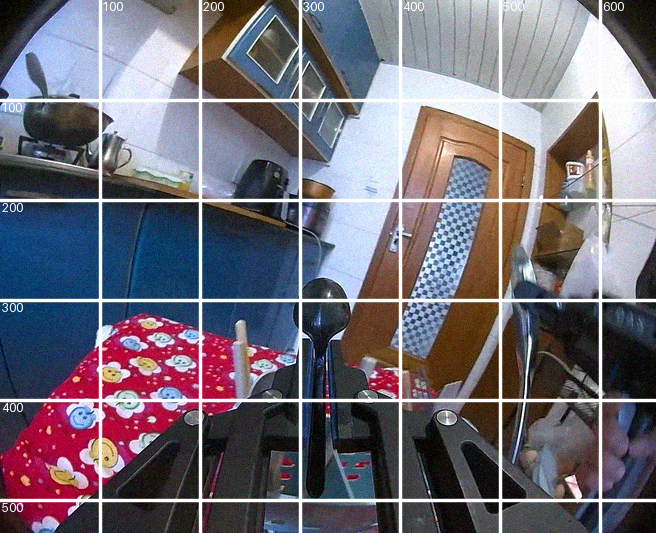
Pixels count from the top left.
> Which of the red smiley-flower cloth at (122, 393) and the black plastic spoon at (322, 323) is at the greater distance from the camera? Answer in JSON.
{"value": "red smiley-flower cloth"}
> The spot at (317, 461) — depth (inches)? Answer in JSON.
{"value_in": 3}
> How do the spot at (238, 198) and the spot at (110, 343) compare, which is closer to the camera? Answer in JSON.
{"value": "spot at (110, 343)"}
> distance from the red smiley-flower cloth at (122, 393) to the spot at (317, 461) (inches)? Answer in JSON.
{"value_in": 9}
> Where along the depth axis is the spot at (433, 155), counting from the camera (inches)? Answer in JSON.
{"value_in": 53}
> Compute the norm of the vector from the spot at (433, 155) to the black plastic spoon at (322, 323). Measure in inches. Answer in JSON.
{"value_in": 64}
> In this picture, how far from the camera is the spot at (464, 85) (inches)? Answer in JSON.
{"value_in": 49}
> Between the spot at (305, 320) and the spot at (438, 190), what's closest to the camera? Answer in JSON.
{"value": "spot at (305, 320)"}
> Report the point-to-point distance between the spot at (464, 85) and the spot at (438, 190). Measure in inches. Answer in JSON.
{"value_in": 38}
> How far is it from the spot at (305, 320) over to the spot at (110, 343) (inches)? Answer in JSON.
{"value_in": 11}
